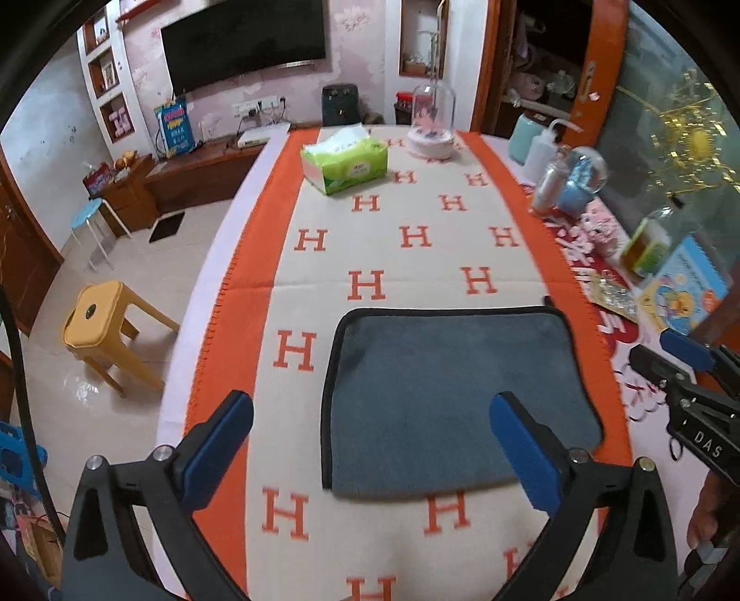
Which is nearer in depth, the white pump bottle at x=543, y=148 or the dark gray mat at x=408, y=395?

The dark gray mat is in front.

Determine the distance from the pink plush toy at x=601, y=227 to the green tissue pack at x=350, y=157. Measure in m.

0.461 m or so.

